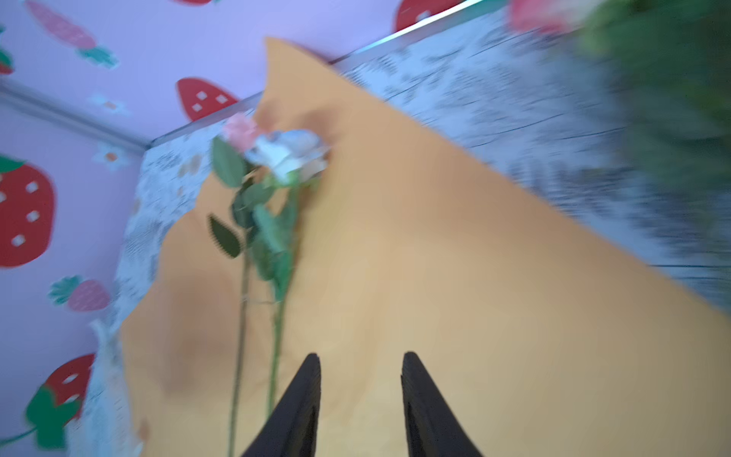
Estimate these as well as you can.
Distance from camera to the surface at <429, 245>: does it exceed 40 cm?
No
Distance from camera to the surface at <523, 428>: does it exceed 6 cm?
Yes
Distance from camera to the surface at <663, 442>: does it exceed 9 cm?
Yes
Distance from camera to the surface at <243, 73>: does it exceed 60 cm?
No
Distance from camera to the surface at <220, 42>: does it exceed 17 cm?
Yes
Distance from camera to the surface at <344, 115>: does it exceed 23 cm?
Yes
